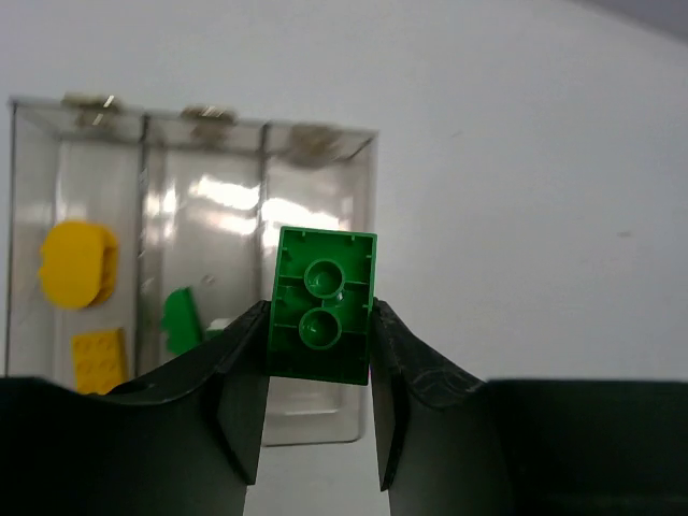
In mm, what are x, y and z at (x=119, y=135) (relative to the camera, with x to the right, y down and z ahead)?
(-171, -100, 331)

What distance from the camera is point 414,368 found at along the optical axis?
8.5cm

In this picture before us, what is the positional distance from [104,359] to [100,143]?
17.0 cm

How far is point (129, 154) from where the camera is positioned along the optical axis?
0.342 metres

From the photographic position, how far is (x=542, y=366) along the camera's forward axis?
421 mm

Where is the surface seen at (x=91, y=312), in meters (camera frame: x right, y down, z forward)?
(-0.195, 0.040, 0.334)

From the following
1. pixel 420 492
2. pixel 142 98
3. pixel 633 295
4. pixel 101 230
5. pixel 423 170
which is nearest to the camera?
pixel 420 492

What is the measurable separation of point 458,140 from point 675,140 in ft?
0.878

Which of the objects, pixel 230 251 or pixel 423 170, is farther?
pixel 423 170

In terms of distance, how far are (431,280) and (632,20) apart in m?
0.347

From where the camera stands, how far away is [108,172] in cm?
34.0

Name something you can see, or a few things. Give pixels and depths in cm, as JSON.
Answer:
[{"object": "green lego", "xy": [320, 306], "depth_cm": 12.8}]

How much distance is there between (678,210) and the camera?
46.5cm

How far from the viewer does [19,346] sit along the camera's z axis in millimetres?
323

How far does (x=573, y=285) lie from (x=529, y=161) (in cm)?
13.5

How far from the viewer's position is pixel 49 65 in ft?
1.098

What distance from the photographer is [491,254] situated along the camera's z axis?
1.354 feet

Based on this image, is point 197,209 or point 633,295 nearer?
point 197,209
